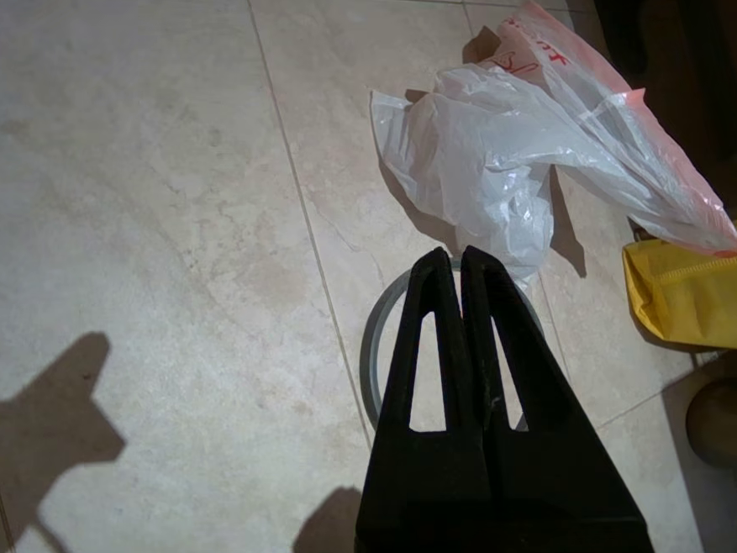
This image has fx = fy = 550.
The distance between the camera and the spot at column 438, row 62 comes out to 69.6 centimeters.
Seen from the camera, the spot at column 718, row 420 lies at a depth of 75.5 centimeters.
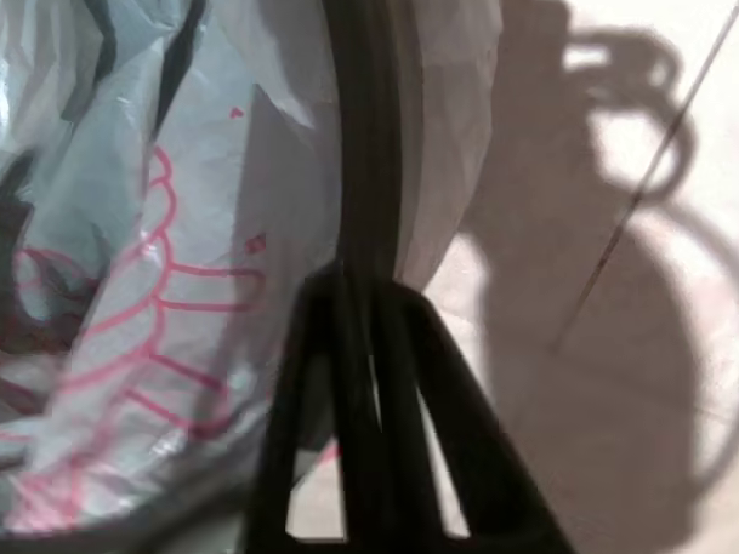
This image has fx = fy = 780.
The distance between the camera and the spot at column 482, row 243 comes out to 43.3 centimeters.
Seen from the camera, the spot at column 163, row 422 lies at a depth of 17.5 centimeters.
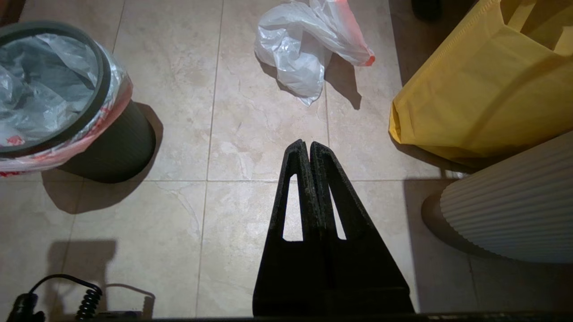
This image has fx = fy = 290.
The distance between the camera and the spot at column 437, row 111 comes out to 57.2 centimeters.
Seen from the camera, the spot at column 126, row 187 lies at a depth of 69.6 centimeters.
